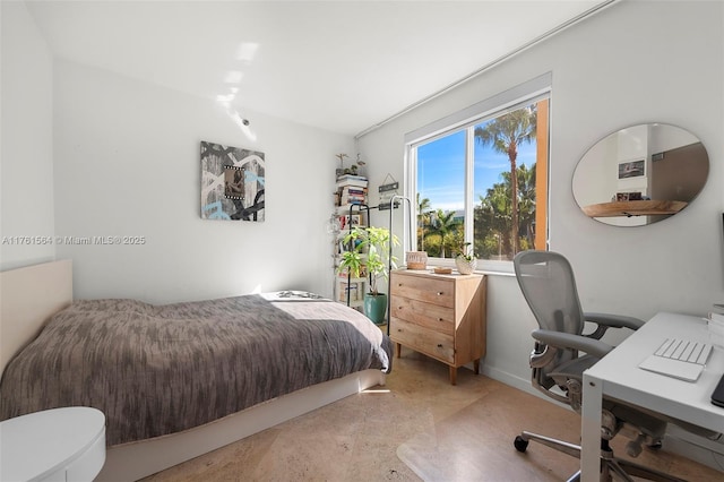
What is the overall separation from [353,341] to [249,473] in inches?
34.8

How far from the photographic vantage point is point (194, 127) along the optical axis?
2.84 m

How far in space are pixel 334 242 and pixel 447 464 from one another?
8.90 feet

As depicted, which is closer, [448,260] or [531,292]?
[531,292]

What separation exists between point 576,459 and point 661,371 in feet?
3.52

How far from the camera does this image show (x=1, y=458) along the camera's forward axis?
763mm

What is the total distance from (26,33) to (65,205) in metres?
1.18

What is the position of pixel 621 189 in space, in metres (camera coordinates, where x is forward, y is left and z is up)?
(1.70, -1.54, 0.30)

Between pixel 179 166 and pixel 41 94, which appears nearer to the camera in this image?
pixel 41 94

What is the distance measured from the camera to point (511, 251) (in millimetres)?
2389

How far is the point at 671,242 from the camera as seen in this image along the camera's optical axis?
1558 millimetres

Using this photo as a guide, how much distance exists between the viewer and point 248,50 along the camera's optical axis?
2.15 metres

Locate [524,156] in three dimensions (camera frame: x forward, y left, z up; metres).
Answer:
(2.31, -1.31, 0.68)

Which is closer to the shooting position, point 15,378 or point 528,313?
point 15,378

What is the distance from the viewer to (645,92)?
5.36 feet

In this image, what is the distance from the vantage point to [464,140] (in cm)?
270

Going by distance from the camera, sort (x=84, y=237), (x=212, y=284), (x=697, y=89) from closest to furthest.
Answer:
(x=697, y=89) < (x=84, y=237) < (x=212, y=284)

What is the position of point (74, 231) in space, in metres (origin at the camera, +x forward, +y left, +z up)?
(2.34, 2.34, 0.08)

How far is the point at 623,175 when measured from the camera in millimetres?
1698

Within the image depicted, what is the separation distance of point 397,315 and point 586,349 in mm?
1718

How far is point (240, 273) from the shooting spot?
122 inches

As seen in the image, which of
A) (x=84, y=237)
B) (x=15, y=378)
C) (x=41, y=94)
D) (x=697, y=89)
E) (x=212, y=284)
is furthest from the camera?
(x=212, y=284)

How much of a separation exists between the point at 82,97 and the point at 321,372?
115 inches
